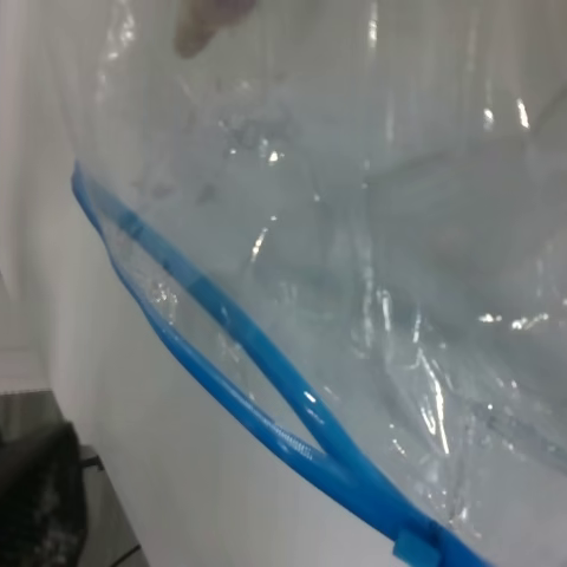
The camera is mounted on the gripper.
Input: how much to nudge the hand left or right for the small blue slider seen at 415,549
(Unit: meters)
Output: For the fingers to line up with the small blue slider seen at 415,549, the hand should shift 0.014 m right.
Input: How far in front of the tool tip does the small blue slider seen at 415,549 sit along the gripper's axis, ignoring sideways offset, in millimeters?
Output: The remaining forward travel before the fingers are even with the small blue slider seen at 415,549 is 14 mm.
